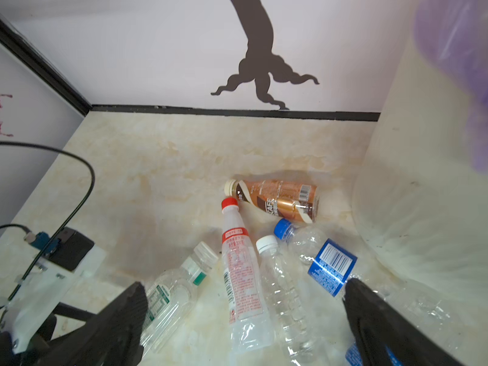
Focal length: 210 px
Operator: In this picture, the barcode at pixel (337, 260) is left of the gripper or right?
(1) left
(2) right
Robot: (2) right
Operator: How far ahead, along the approach direction, is the barcode at pixel (337, 260) from the gripper fingers?
(1) 0.275 m
(2) 0.597 m
(3) 0.058 m
(4) 0.126 m
Robot: (4) 0.126 m
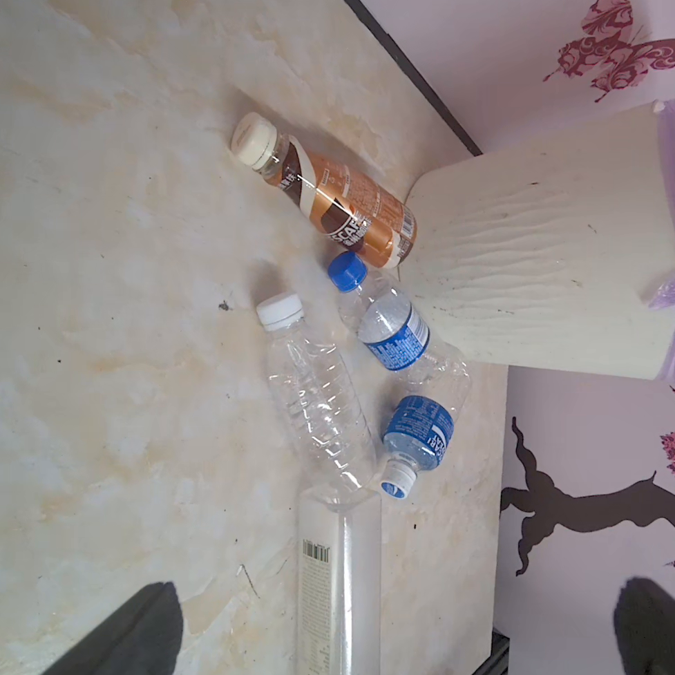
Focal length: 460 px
Operator: In this picture, the brown bottle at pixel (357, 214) is left of the gripper or right?
(1) right
(2) left
Robot: (2) left
Operator: How far ahead, along the approach direction, is the brown bottle from the gripper fingers?
(1) 0.218 m
(2) 0.309 m
(3) 0.154 m
Robot: (2) 0.309 m
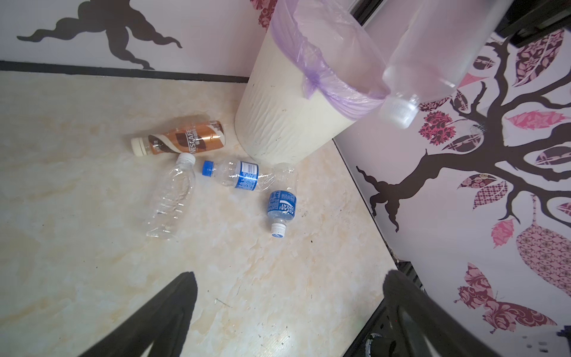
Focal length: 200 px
Operator: In this picture, the brown bottle at pixel (201, 136) is left of the gripper or right?
(1) left
(2) right
Robot: (1) left
Operator: How far ahead, along the approach direction, is the blue-labelled bottle at pixel (282, 202) from the gripper fingers?
(1) 0.459 m
(2) 0.302 m
Robot: (2) 0.302 m
